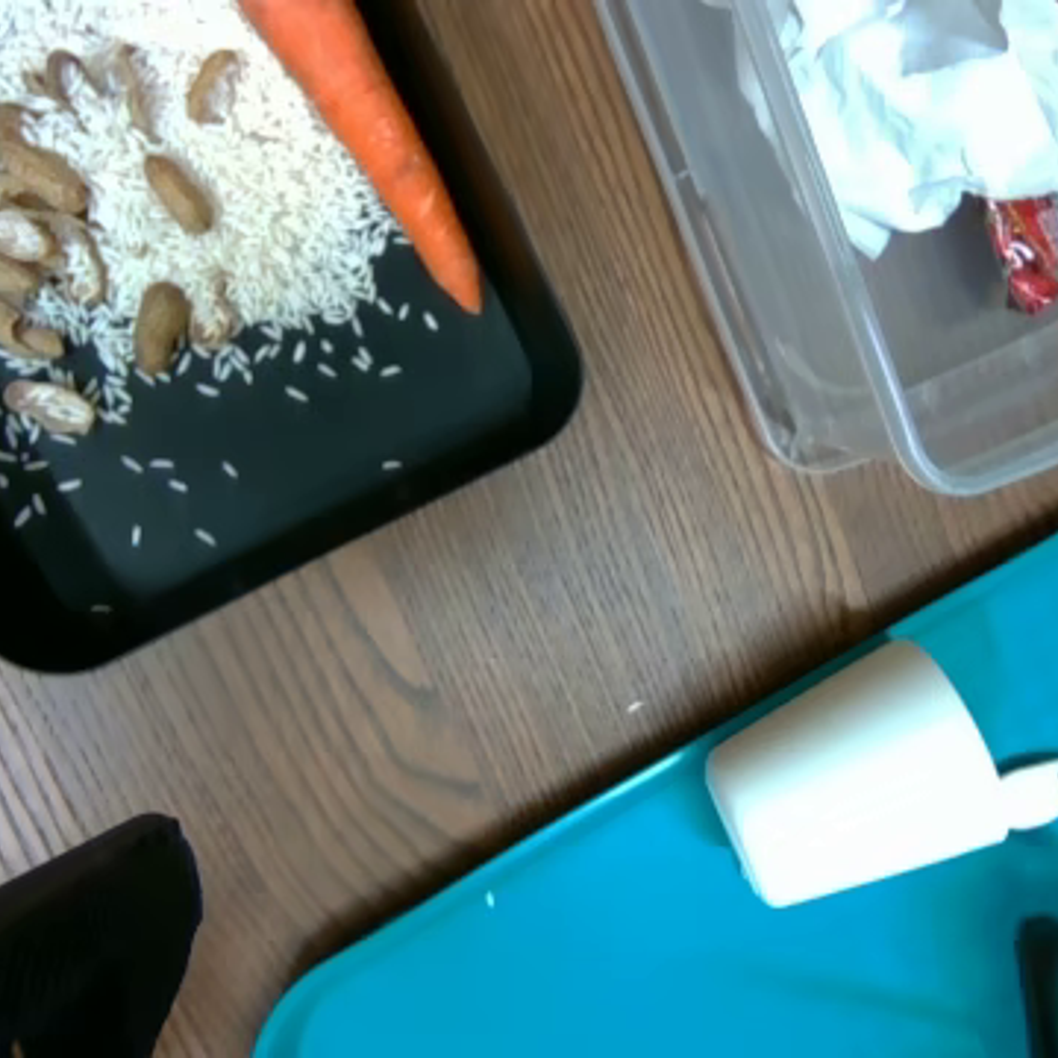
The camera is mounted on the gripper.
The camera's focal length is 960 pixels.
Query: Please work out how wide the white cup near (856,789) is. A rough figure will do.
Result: Approx. 9 centimetres
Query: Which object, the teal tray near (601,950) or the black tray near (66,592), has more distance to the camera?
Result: The teal tray
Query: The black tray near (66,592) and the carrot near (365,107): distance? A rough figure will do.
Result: Approx. 18 centimetres
